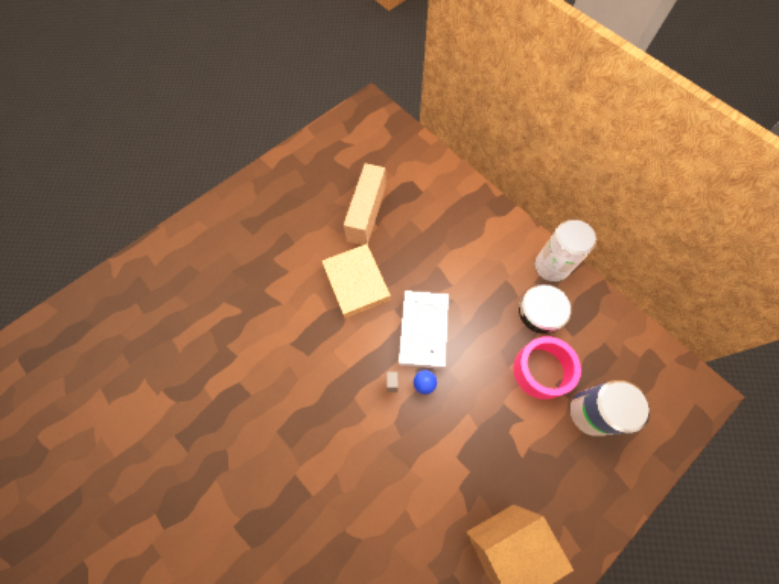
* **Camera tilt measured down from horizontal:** 69°
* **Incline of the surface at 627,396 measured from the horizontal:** 0°
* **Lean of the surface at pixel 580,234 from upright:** 90°
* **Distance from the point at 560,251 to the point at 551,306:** 10.1 centimeters
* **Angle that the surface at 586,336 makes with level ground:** 0°
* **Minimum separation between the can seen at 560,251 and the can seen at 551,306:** 2.2 centimeters
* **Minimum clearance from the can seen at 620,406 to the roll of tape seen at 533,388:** 1.7 centimeters
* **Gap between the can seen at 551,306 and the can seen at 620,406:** 10.8 centimeters
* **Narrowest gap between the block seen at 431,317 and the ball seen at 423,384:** 0.9 centimeters
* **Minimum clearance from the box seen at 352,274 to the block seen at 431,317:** 2.6 centimeters
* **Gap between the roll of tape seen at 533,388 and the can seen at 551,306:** 1.8 centimeters
